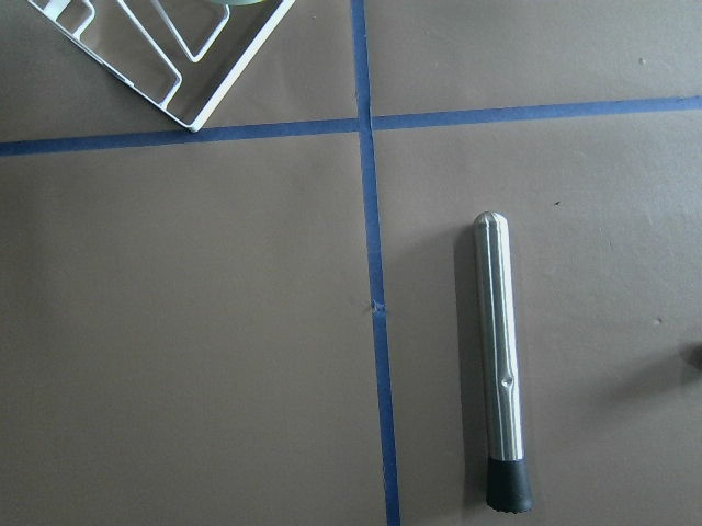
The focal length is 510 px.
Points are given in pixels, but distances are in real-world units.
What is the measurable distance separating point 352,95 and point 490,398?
23.7 centimetres

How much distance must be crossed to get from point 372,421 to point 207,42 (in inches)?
11.69

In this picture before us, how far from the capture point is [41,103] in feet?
1.194

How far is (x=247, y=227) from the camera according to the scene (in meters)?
0.369

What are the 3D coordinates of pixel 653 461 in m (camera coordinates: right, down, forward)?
(0.224, 0.146, 0.378)

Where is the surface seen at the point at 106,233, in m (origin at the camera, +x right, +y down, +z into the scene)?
(-0.176, -0.023, 0.367)

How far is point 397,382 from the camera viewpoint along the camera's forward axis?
1.223 ft

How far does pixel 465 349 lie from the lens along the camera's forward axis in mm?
374

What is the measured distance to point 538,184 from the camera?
37.3 centimetres

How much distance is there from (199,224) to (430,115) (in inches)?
7.29

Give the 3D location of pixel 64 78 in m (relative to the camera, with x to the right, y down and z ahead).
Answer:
(-0.206, -0.135, 0.364)

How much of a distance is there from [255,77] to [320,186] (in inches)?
3.61

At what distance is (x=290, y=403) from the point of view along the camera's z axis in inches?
14.61

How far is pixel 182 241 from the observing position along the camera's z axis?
36.8 centimetres

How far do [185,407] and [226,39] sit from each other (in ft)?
0.872

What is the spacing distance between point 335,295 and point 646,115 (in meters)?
0.264

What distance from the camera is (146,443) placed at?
1.210 feet

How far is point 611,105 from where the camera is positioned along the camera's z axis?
37.3cm
